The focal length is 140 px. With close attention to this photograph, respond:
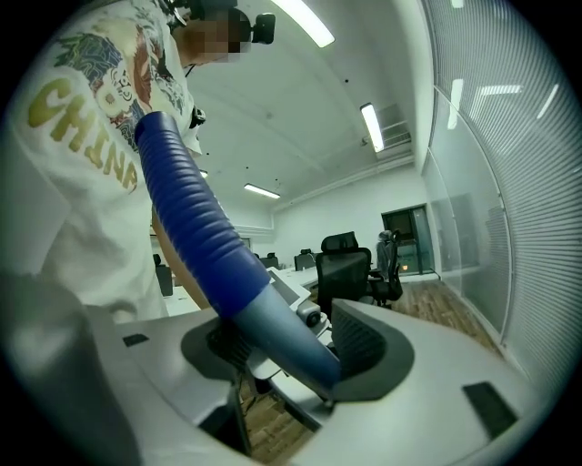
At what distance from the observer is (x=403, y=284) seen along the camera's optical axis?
9.171 ft

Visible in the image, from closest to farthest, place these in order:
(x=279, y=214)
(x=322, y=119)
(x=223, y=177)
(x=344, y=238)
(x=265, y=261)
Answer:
(x=344, y=238), (x=265, y=261), (x=322, y=119), (x=223, y=177), (x=279, y=214)

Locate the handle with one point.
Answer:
[273,319]

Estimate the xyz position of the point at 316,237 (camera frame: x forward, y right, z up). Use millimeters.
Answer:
(4726, 763, -198)

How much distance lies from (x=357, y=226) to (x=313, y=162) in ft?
7.650

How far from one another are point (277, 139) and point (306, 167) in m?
1.459

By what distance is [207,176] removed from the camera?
12.382ft

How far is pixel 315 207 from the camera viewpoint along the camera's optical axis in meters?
4.780

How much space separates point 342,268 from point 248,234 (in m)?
4.533

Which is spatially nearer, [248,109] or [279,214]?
[248,109]

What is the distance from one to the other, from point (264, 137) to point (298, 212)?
2936 mm

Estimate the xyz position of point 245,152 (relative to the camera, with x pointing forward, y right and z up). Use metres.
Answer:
(3.193, -1.289, 2.076)

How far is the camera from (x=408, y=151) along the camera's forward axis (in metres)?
2.666

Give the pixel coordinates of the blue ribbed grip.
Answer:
[186,209]

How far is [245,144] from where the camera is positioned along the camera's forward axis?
9.608 ft

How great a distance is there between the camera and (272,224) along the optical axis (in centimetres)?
594.8

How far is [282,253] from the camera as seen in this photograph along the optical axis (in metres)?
5.626

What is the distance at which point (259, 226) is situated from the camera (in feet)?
17.805

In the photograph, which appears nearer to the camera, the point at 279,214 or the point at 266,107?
the point at 266,107
